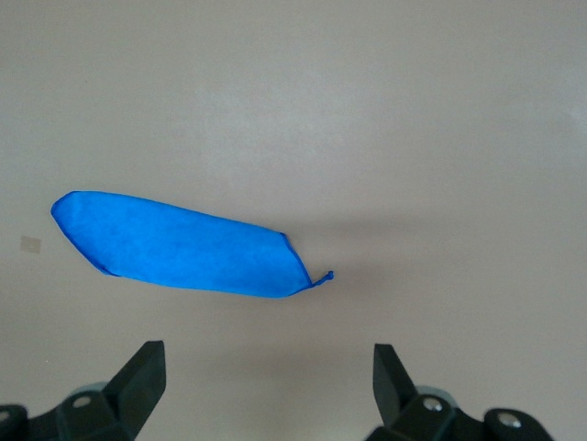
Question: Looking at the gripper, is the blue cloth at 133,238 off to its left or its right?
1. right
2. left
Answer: 2

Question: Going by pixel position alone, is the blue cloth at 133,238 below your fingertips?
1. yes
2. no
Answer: 2

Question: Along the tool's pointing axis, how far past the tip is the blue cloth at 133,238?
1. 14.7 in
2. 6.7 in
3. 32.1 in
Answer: 1

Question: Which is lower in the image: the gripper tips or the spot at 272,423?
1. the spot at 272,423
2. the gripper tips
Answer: 1

